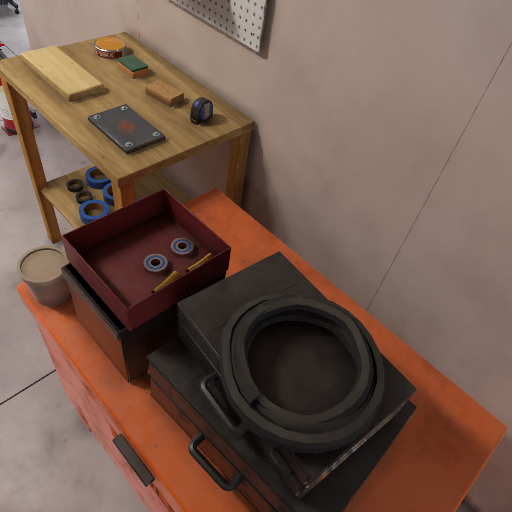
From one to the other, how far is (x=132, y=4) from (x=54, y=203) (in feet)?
2.604

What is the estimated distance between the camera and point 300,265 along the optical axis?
126.0cm

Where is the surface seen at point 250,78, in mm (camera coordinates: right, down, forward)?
(-17, -533, 1370)

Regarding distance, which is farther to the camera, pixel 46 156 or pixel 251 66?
pixel 46 156

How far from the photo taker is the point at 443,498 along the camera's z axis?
90.0 centimetres

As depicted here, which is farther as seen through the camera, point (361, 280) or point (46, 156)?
point (46, 156)

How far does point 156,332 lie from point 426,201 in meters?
0.714

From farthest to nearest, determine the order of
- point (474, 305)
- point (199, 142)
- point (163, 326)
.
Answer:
point (199, 142) → point (474, 305) → point (163, 326)

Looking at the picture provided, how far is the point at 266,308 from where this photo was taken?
748 mm

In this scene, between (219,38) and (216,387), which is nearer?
(216,387)

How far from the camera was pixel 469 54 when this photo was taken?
89.9 cm

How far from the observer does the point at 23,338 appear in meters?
1.744

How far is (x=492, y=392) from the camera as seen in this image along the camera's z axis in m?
1.253

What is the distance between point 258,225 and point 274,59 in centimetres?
46.4

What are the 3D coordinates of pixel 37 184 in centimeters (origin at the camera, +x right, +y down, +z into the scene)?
(-86.8, -28.4, 181.3)

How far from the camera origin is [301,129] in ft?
4.316

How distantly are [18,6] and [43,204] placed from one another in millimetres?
2659

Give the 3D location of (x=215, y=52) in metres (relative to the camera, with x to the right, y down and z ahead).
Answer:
(-0.127, -0.637, 1.429)

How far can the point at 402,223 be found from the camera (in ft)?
3.966

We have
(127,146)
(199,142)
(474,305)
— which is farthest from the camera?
(199,142)

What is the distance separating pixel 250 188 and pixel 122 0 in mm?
833

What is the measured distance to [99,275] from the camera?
0.900 meters

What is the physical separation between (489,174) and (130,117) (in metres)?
0.966
